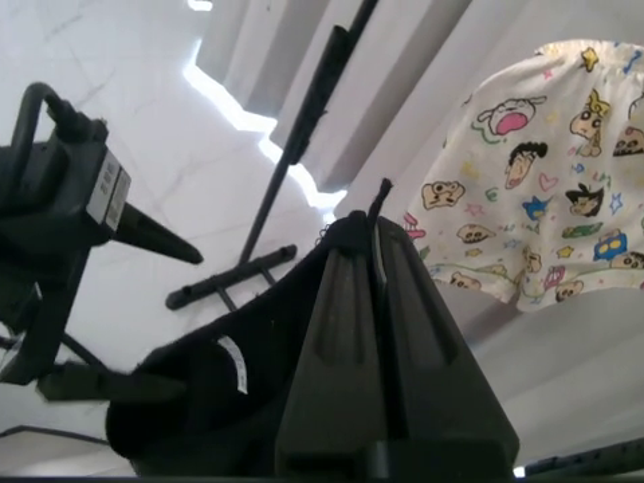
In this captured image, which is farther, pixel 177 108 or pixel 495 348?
pixel 177 108

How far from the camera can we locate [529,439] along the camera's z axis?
1.002 m

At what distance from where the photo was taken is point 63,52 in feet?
4.621

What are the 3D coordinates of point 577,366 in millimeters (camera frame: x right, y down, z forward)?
(528, 259, 878)

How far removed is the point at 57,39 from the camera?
1.435 meters

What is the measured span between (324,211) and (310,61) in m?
0.447

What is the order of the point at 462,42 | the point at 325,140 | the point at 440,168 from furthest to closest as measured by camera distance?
the point at 325,140 > the point at 462,42 > the point at 440,168

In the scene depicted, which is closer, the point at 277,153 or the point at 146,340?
the point at 146,340

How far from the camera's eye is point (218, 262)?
1174mm

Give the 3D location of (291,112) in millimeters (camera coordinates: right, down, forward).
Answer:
(-91, -394, 1320)

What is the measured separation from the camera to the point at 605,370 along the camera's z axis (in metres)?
0.835

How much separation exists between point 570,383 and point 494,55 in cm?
69.3

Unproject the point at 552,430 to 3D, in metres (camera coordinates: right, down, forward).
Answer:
(0.513, 0.420, 0.947)

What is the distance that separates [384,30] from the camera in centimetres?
102.7

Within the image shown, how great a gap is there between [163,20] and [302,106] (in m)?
1.236

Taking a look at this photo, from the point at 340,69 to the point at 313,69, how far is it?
0.554 meters

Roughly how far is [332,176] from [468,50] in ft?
1.793

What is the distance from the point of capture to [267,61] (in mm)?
1327

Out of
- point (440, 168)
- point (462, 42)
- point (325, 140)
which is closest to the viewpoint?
point (440, 168)

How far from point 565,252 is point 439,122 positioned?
51.0 centimetres

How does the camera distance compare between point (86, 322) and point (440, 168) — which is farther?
point (86, 322)

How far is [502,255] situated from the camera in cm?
58.8

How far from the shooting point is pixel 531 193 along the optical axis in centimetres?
50.8
